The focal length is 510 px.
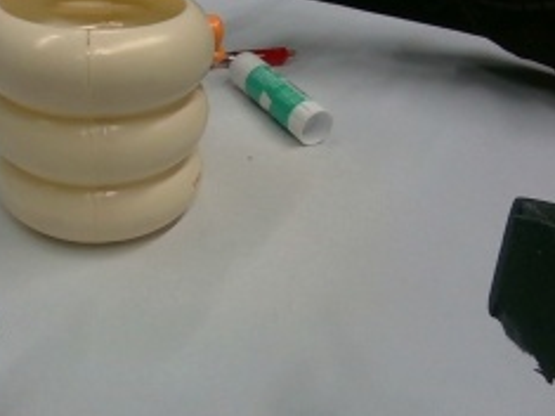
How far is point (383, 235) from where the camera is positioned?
27.5 centimetres

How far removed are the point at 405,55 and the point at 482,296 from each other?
0.307 meters

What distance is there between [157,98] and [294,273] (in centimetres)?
10.2

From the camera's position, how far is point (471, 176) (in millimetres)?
338

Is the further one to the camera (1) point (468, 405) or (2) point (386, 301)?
(2) point (386, 301)

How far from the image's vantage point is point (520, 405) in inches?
8.17

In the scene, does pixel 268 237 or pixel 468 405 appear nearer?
pixel 468 405

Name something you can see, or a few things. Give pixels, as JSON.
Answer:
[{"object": "cream ring-stacked holder", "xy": [93, 107]}]

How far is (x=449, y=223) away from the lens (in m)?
0.293

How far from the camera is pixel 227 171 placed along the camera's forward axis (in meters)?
0.297

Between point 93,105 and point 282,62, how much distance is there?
279 mm

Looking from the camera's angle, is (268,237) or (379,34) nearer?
(268,237)

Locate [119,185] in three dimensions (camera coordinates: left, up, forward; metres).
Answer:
(0.067, 0.010, 0.210)

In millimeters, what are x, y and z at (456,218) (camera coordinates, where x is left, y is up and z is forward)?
(-95, -5, 298)

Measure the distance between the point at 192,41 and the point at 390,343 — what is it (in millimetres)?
145

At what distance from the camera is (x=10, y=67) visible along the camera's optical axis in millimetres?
173

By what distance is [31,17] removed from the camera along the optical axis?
0.731 ft

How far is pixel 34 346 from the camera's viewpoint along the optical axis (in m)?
0.182
